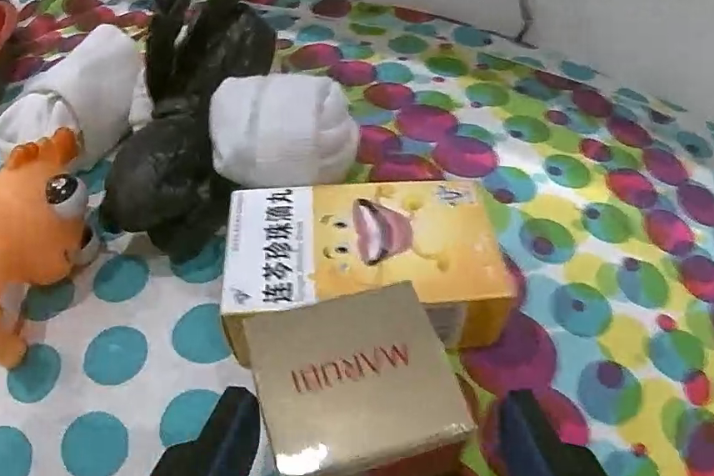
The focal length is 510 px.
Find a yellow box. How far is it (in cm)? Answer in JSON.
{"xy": [300, 245], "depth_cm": 15.4}
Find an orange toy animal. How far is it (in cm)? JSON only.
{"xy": [32, 234], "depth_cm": 14.3}
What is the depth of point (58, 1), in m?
0.332
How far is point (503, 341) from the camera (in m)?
0.169
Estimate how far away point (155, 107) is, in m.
0.179
